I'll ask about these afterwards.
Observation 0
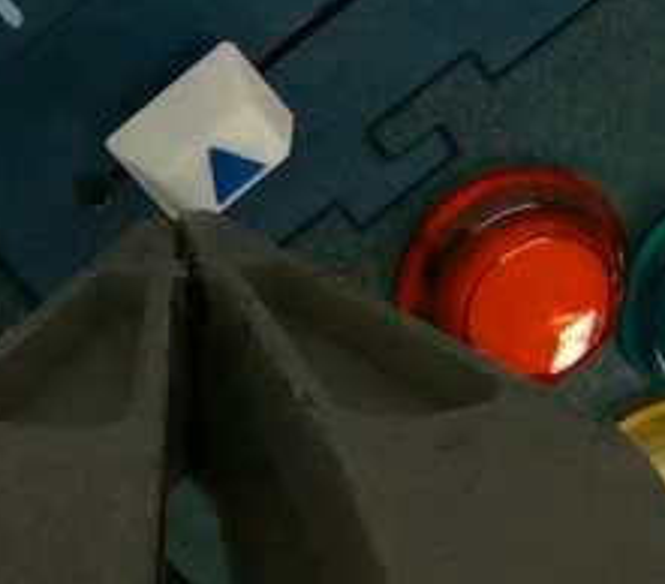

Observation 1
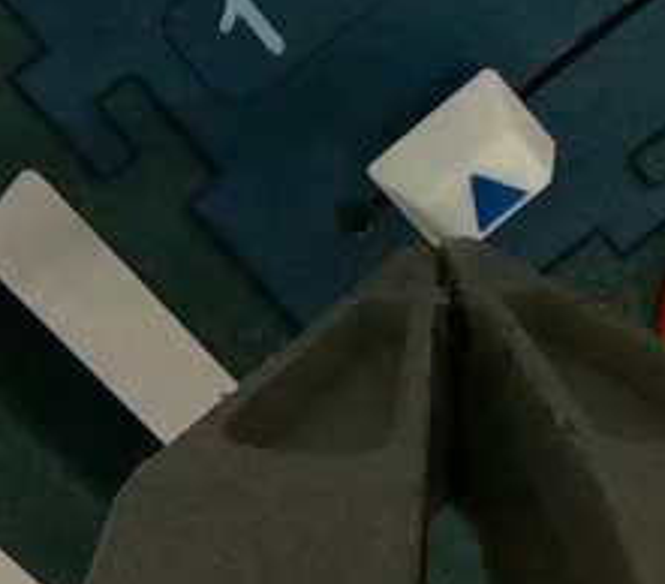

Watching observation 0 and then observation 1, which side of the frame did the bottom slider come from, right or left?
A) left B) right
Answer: A
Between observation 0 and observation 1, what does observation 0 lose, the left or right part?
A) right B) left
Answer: B
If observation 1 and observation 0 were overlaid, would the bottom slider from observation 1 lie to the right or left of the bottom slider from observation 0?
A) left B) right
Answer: B
